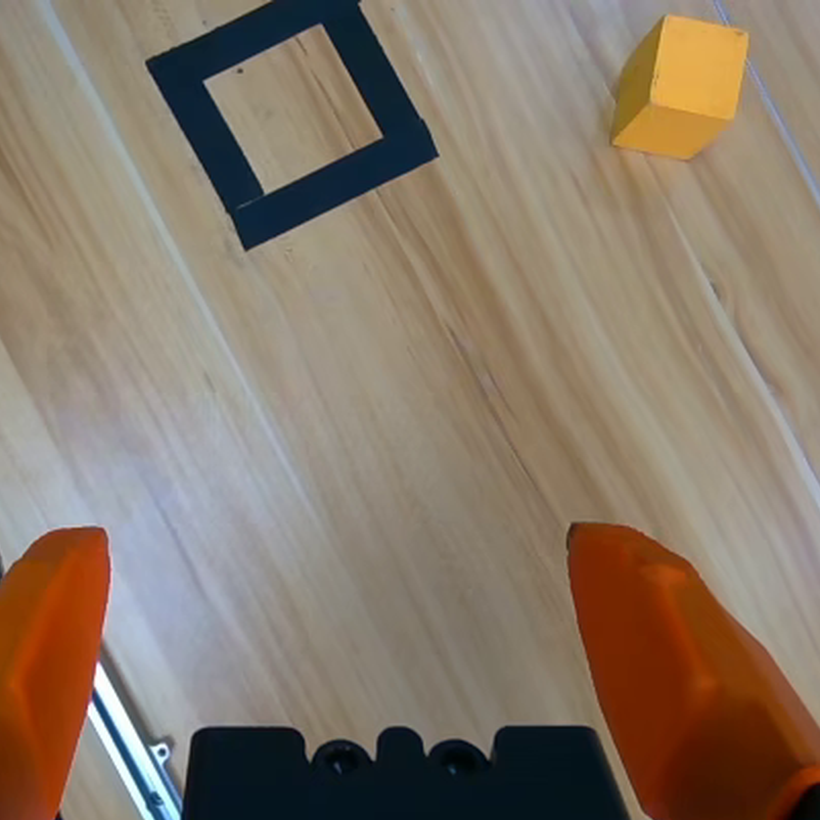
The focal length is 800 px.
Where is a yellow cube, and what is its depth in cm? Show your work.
Position in the image: (679, 86)
Edge pixels: (622, 76), (736, 98)
Apparent size = √((736 - 622)² + (98 - 76)²) = 116 px
Real size ≈ 5.2 cm
Distance = focal length · real size / apparent size = 800 · 5.2 / 116 = 35.9 cm
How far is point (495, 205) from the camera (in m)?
0.376
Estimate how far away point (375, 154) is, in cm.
37.5
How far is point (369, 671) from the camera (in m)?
0.370
